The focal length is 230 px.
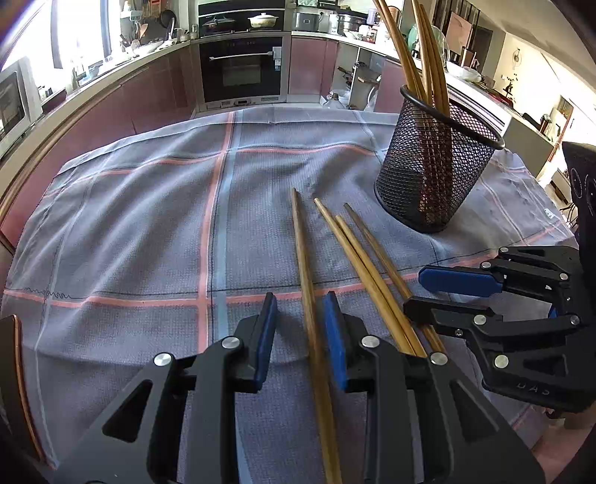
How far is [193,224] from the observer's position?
0.156 meters

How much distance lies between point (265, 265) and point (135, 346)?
9.9cm

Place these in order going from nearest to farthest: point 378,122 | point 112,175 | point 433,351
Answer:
point 433,351 → point 112,175 → point 378,122

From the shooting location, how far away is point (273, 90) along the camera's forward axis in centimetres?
190.0

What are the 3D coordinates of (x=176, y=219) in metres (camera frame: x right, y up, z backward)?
(-0.094, 0.016, -0.156)

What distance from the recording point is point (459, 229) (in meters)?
0.177

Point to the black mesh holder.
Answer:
(436,164)

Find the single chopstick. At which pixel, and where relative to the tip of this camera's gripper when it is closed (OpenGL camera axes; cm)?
(306, 283), offset (0.4, 0.9, -0.6)

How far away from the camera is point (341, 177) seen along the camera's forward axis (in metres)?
0.199

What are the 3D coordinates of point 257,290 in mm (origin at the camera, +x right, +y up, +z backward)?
(-25, -29, -132)

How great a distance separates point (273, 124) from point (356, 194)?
14.1cm

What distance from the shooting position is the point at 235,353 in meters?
0.073

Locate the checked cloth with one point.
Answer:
(149, 209)

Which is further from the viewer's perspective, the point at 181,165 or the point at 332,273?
the point at 181,165

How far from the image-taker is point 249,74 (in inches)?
67.14

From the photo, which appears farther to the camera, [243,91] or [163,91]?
[243,91]

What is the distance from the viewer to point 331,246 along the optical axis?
0.510 ft

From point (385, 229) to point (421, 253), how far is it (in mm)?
34

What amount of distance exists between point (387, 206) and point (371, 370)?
144 mm

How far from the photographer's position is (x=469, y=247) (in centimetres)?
16.4
